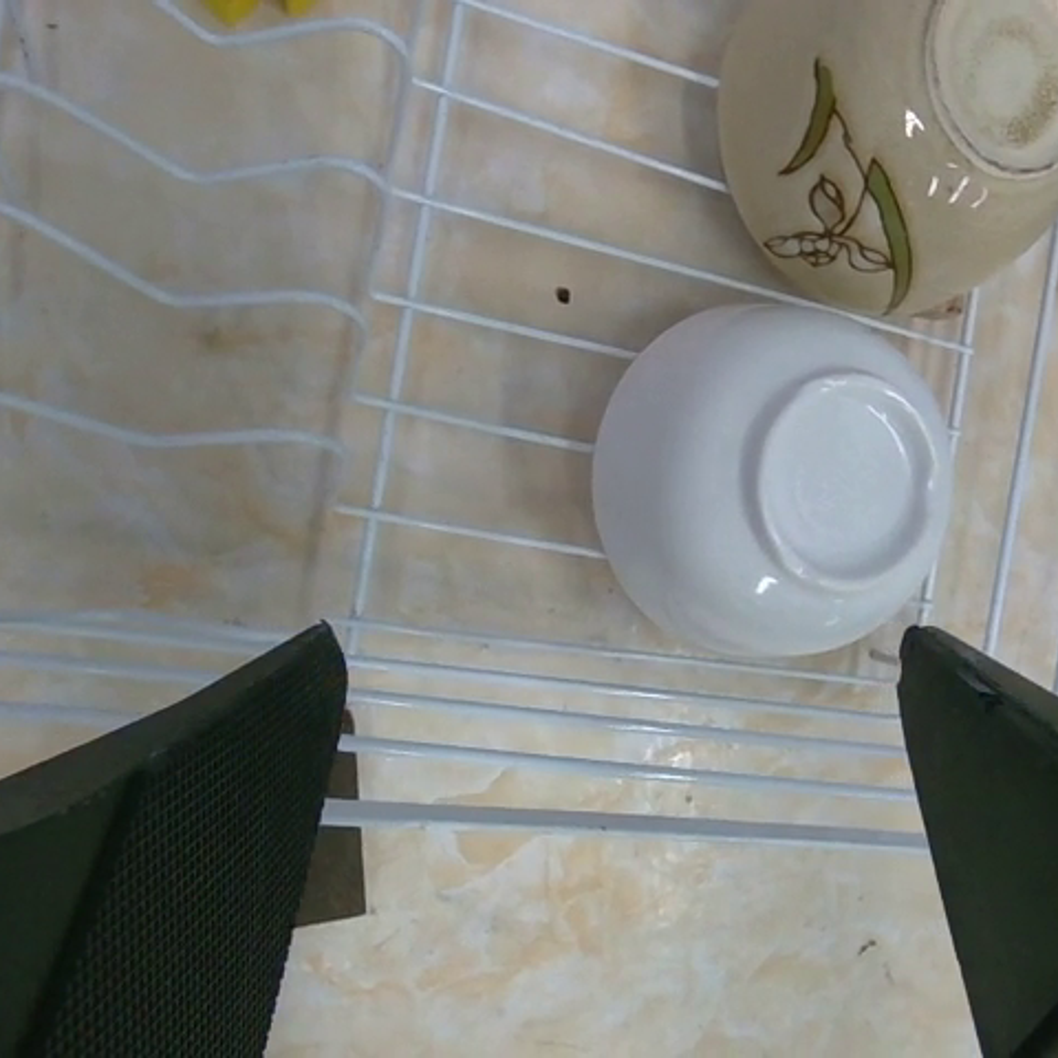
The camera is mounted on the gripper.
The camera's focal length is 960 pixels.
> Jaw opening for the white bowl at (772,457)?
A) 2.0 in B) 4.0 in
B)
> Give the depth of the tan bowl at (907,148) relative to the camera.
A) 20.7 in B) 9.9 in
B)
> From where this photo was taken, how far away is the white bowl at (772,457)?
A) 9.8 in B) 4.7 in
A)
